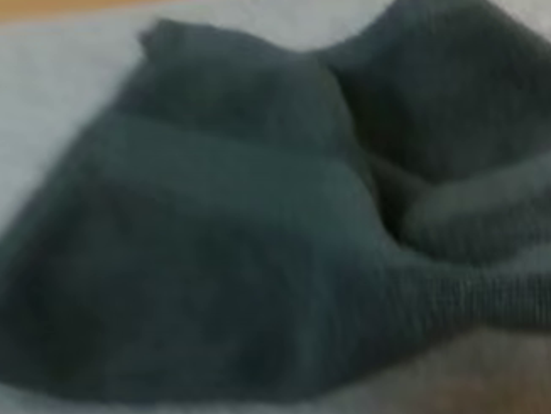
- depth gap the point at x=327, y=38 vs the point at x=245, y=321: 73 millimetres
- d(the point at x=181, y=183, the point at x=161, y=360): 61 millimetres
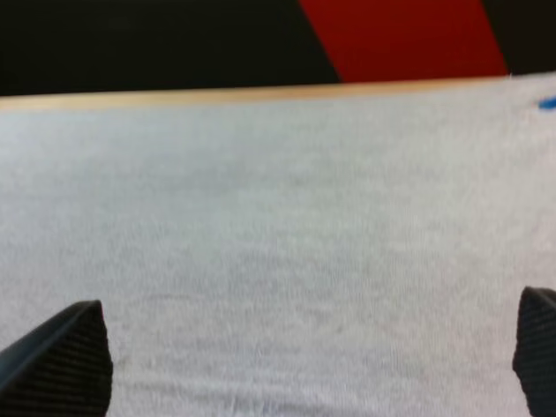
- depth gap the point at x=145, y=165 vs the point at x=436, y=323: 246 millimetres
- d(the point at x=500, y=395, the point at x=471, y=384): 19 millimetres
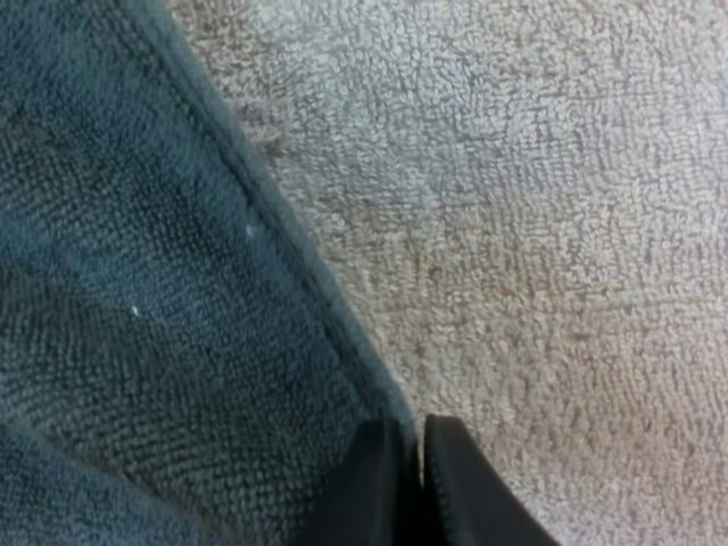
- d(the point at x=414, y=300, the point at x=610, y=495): 72 millimetres
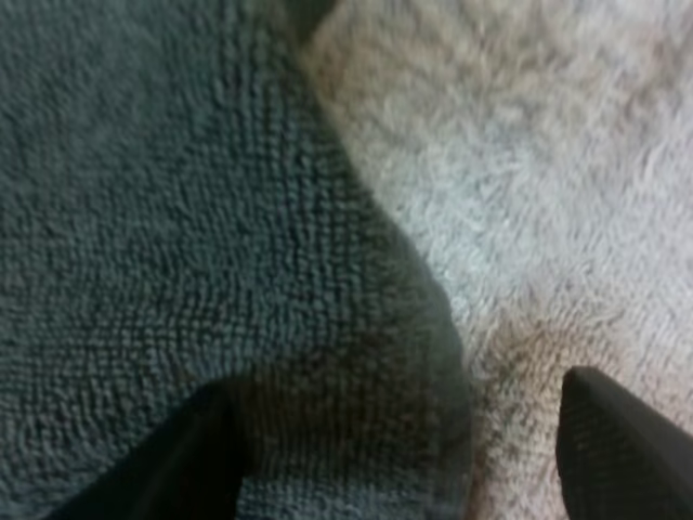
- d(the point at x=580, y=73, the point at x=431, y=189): 31 millimetres
